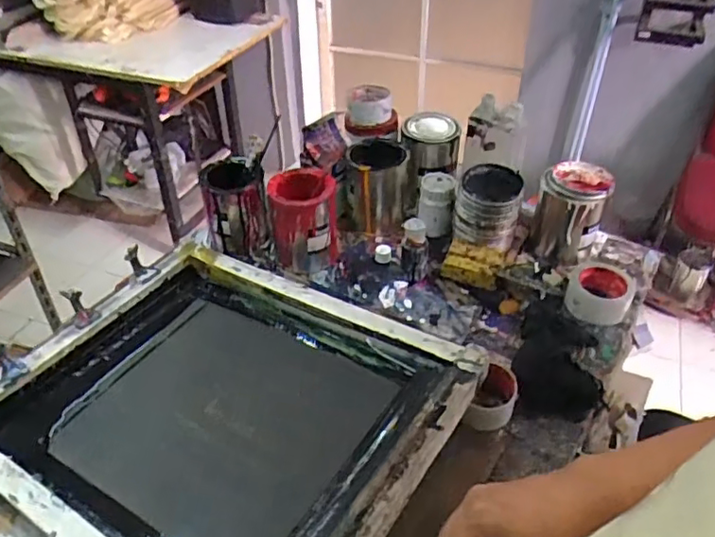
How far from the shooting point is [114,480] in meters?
0.74

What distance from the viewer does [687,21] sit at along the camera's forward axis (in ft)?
6.32

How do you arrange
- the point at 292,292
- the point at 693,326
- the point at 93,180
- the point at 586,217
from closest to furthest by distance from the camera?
1. the point at 292,292
2. the point at 586,217
3. the point at 693,326
4. the point at 93,180

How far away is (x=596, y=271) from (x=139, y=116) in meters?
1.66

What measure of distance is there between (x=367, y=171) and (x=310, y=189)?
101mm

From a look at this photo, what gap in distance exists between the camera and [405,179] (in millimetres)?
1085

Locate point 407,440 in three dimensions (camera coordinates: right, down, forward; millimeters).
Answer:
(55, 190, 659)

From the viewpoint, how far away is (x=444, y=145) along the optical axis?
107.9 centimetres

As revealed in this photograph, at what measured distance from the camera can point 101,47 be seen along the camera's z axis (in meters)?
1.90

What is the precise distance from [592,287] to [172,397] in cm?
69.2

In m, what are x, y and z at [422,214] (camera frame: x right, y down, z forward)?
(0.116, -0.098, 1.069)

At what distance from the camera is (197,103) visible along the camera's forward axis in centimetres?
220.4

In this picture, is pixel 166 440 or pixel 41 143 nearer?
pixel 166 440

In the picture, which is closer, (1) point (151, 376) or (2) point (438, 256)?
(1) point (151, 376)

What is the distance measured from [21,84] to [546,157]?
1943mm

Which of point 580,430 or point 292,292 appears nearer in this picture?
point 580,430

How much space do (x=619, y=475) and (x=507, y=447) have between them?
1.118 ft

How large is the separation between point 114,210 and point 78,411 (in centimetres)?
187.7

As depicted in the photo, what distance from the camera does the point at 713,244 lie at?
2149mm

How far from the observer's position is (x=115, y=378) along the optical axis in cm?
85.2

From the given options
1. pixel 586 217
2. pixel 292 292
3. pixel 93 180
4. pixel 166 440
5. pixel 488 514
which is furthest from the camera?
pixel 93 180

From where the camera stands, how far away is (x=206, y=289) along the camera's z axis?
0.98m

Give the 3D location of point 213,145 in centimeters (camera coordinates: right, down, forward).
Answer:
(-58.1, -49.7, 240.0)
